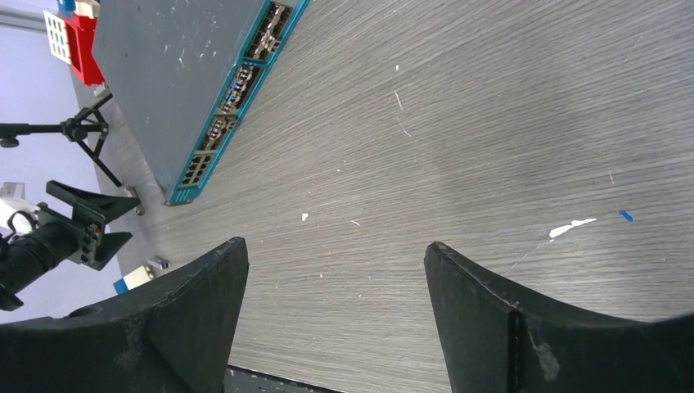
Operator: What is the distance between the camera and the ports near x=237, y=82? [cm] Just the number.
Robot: 35
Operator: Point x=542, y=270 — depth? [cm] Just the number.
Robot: 23
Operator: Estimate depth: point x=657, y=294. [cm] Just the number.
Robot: 20
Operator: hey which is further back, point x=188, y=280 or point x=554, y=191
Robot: point x=554, y=191
